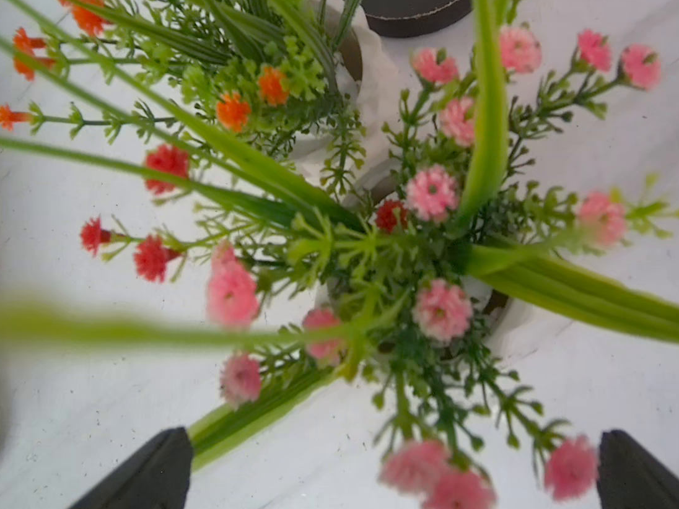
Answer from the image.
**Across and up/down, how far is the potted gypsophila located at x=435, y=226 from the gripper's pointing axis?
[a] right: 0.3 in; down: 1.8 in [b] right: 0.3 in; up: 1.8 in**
b

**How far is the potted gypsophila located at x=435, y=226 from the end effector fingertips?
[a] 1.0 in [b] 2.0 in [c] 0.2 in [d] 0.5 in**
b

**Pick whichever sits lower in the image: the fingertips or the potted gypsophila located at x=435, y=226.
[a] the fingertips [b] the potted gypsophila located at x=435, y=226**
a

